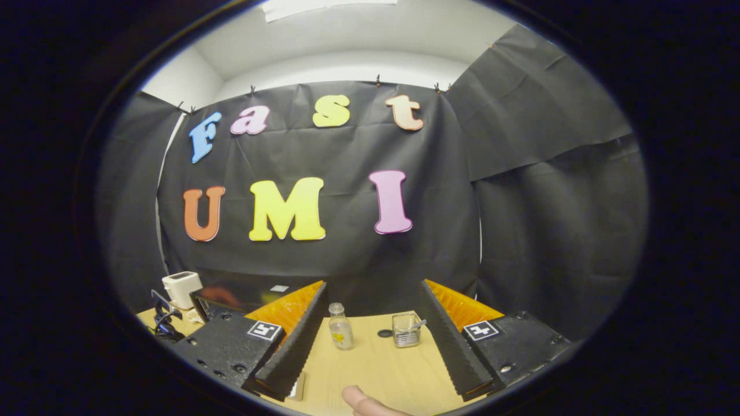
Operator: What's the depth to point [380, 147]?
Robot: 0.837 metres
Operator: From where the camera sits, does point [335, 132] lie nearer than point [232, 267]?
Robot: no
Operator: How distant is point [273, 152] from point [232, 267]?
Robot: 0.645 metres
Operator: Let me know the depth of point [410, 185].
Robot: 0.820 metres
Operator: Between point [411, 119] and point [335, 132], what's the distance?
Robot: 0.418 metres
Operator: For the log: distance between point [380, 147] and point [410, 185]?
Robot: 0.250 metres
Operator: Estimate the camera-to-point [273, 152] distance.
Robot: 0.770 metres
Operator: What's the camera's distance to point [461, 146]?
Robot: 0.873 metres
